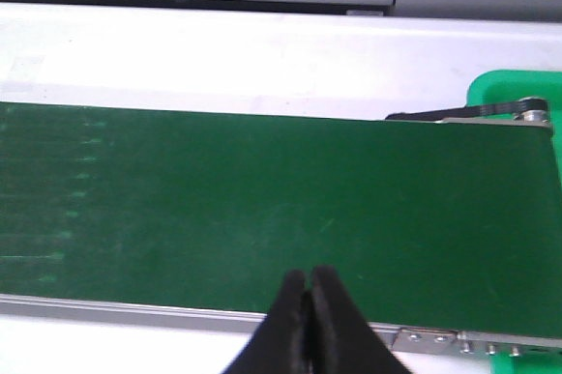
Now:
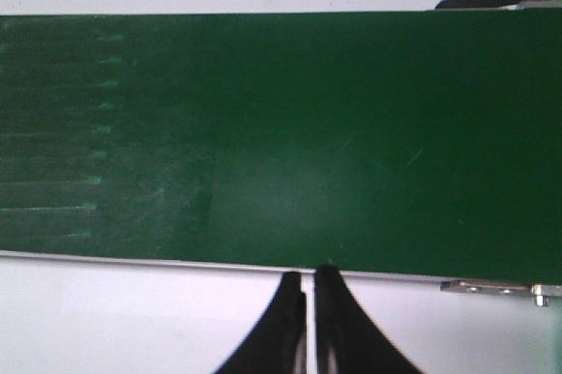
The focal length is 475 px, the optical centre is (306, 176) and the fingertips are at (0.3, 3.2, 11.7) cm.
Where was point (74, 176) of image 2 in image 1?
[48, 231]
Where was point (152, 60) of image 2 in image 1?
[126, 143]
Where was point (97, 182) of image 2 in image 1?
[67, 236]
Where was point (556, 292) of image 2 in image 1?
[477, 338]
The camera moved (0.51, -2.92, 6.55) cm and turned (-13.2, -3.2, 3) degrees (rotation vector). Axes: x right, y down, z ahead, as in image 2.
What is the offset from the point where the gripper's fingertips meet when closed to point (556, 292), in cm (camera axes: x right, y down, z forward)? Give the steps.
Match in image 1: (477, 338)
Lens distortion: small
With the camera's turn undone = (477, 338) rotated by (13.2, 3.2, -3) degrees = (504, 216)
Shift in y = 216 - 292 = -76 px
Pixels from centre = 216 - 176 = 40 px
Depth = (focal length · move down - pixels from centre · move ahead) / shift = (475 · (-2.92) - 40 · 6.55) / (-76) = (-1387 - 262) / (-76) = -1649 / (-76) = 21.7 cm
Right of the camera ≈ 11.3 cm
Down from the camera ≈ 5.2 cm
Offset = (right, down, depth) - fingertips = (11.3, 5.2, 21.7) - (0.3, 3.2, 11.7) = (11.0, 2.0, 10.0) cm
Between the fingers? no
